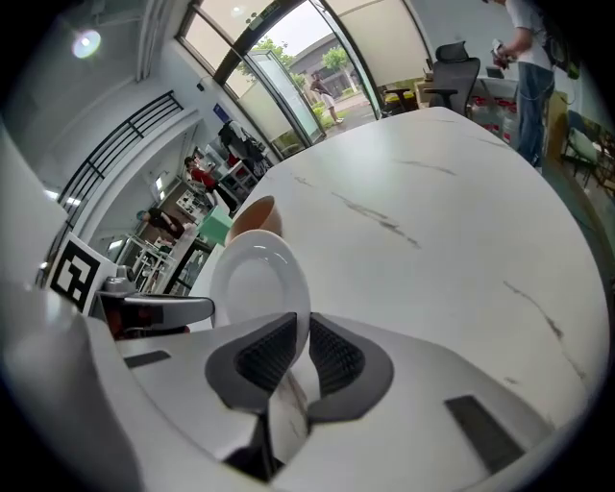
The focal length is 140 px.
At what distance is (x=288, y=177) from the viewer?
0.405m

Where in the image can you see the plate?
[258,283]

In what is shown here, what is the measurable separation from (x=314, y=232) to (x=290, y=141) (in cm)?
365.4

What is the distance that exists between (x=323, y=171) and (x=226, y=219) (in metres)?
0.234

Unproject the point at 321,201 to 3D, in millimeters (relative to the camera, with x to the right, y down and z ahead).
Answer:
(27, -71, 242)

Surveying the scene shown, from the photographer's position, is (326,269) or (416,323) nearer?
(416,323)

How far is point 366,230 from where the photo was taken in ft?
0.527

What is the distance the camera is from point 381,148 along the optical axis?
24.4cm

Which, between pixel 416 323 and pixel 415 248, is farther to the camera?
pixel 415 248

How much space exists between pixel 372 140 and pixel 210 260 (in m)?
0.523

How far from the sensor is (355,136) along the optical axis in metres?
0.350

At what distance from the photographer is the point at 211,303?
0.501ft

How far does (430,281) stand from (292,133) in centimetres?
359.6

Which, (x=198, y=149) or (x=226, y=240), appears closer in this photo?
(x=226, y=240)

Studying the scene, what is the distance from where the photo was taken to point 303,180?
33.7cm

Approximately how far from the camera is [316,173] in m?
0.321

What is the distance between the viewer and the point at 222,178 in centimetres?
272.0

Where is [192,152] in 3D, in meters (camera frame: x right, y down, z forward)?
(-4.123, -3.301, 3.990)
